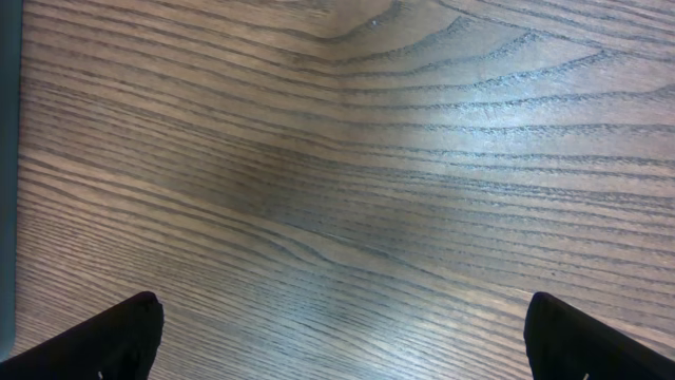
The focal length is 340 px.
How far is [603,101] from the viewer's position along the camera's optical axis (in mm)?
158

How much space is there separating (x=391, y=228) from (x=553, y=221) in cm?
8.1

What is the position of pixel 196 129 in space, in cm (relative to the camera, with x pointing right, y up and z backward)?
(-7.8, 3.3, -18.5)

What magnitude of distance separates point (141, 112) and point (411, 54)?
14.7cm

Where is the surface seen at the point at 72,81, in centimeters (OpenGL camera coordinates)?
(-14.9, 6.1, -18.9)

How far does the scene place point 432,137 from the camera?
6.73 inches

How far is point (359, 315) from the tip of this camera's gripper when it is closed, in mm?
106

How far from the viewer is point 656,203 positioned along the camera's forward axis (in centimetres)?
16.4

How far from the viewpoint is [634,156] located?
161 millimetres

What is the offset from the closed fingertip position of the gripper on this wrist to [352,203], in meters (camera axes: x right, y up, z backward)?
(0.008, 0.027, -0.087)

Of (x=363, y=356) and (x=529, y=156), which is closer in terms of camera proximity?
(x=529, y=156)

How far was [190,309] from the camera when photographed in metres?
0.207

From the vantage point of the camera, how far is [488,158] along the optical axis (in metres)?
0.169

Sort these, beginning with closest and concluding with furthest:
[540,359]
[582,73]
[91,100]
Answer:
[540,359] < [582,73] < [91,100]

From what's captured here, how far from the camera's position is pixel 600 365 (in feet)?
0.205

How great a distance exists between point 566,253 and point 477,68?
0.342 ft

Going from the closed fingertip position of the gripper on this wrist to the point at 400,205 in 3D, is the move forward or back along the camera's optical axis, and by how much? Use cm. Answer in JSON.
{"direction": "forward", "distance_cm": 8.4}

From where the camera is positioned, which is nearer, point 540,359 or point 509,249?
point 540,359

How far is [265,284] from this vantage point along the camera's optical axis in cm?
19.7

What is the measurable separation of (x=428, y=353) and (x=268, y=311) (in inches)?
3.74

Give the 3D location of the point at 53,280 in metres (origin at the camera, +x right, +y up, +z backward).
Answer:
(-0.183, -0.057, -0.216)

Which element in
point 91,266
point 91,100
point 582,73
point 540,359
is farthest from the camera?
point 91,266

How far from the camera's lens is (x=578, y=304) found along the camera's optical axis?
177 mm

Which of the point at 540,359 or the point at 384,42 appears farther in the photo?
the point at 384,42

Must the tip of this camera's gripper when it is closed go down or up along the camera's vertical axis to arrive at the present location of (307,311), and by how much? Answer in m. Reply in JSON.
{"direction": "down", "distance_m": 0.036}

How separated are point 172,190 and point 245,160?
1.87 inches

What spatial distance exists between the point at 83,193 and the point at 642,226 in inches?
11.94
